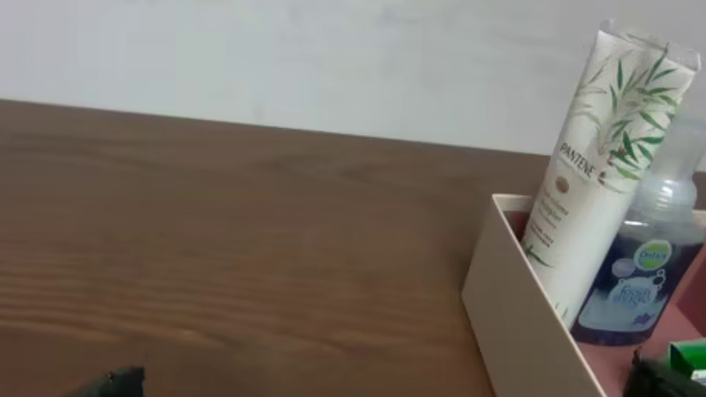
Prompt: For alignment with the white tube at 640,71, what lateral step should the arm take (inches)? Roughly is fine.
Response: I'd say 5 in to the right.

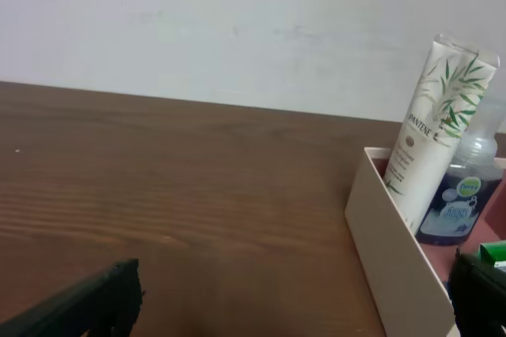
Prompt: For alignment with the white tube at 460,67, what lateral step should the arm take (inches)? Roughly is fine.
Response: I'd say 5 in to the right.

